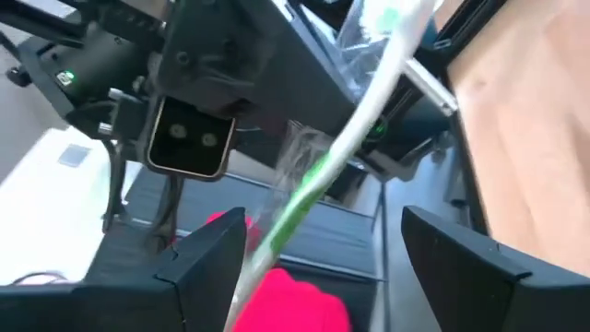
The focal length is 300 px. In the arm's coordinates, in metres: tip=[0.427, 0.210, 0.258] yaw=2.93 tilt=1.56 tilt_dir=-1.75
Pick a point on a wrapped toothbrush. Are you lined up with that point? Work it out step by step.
Wrapped toothbrush: at (318, 185)
Spot straight below the gripper: (329, 216)
Error right in the image: about 0.016 m (as if seen from straight overhead; perspective puts the point's pixel left of the landing spot)
Error up in the image: about -0.014 m (as if seen from straight overhead; perspective puts the point's pixel above the landing spot)
Image right, in the arm's axes = (cos(yaw), sin(yaw)) = (cos(2.93), sin(2.93)) = (-0.978, 0.210)
Image up, in the arm's axes = (-sin(yaw), cos(yaw)) = (-0.210, -0.978)
Move = error right * image right + error up * image up = 0.016 * (-0.978, 0.210) + (-0.014) * (-0.210, -0.978) = (-0.013, 0.017) m
Goal = tip + move = (0.427, 0.210) + (-0.013, 0.017) = (0.414, 0.227) m
Length of the move = sqrt((-0.013)^2 + 0.017^2) = 0.021 m
Lined up (within 0.02 m)? 0.021 >= 0.02, so no
